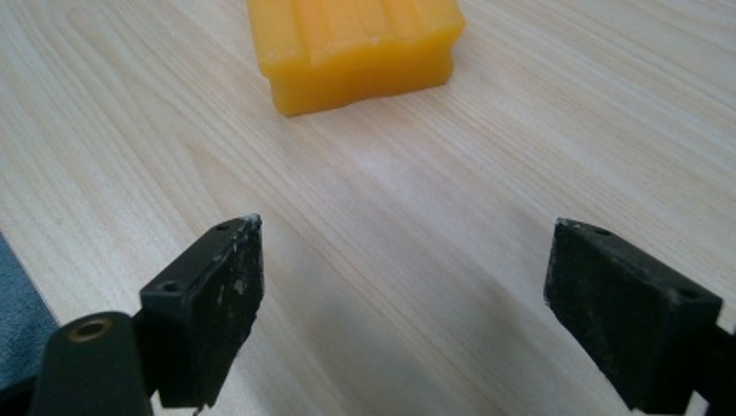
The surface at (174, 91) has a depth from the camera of 15.7 cm.
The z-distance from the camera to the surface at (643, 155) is 14.4 cm.
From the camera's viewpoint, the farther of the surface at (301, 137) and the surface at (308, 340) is the surface at (301, 137).
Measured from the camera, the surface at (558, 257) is 8.9 cm away.
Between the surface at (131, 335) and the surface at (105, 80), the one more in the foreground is the surface at (131, 335).
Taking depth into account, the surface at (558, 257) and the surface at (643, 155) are 8.8 cm apart.
